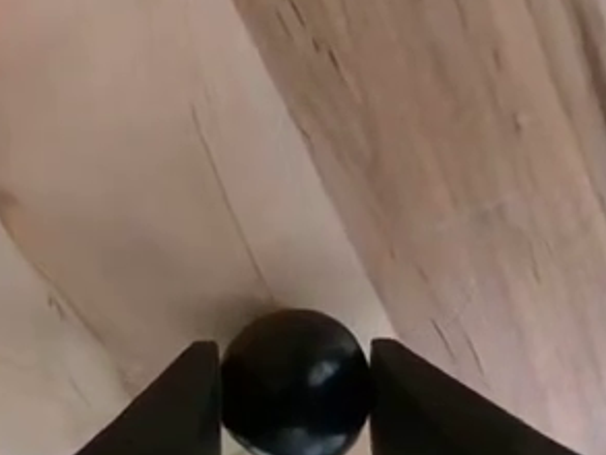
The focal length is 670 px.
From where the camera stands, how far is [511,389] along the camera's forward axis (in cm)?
13.4

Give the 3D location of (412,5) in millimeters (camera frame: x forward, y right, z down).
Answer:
(94, 14, -30)

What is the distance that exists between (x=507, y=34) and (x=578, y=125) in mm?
19

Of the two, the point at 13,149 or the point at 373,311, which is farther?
the point at 373,311

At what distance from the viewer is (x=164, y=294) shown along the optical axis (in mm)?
117

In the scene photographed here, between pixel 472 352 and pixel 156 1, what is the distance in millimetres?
84

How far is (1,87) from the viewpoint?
0.095 m

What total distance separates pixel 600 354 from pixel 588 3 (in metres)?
0.067

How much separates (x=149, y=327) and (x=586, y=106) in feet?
0.263

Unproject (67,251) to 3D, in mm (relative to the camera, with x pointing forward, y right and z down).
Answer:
(111, -40, 4)

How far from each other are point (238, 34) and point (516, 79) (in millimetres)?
40

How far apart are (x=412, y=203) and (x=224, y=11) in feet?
0.139

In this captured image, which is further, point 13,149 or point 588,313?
point 588,313

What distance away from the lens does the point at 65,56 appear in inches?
3.69

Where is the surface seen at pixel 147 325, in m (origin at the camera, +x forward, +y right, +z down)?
(0.121, -0.029, 0.018)

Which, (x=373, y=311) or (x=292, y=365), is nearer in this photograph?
(x=292, y=365)

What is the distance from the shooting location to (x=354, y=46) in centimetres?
9.6

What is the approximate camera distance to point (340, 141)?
104 millimetres

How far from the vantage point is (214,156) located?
104mm

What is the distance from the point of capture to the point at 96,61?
0.310ft

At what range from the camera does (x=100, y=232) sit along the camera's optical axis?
110mm
